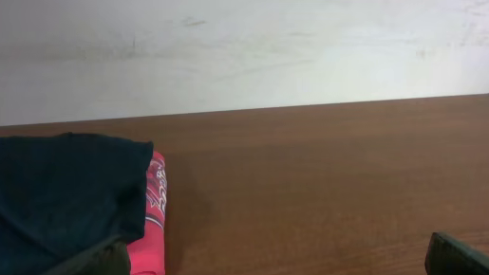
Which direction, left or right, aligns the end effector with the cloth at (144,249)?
left

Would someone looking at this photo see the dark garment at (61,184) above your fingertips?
Yep.

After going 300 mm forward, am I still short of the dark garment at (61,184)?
Nope.

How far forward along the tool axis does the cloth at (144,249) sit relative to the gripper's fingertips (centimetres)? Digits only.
12.8

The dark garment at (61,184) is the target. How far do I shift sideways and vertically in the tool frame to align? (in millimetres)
196 to the left, 83 down

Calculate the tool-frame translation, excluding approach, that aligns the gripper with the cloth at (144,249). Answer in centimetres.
11.8 to the left, 13.1 down

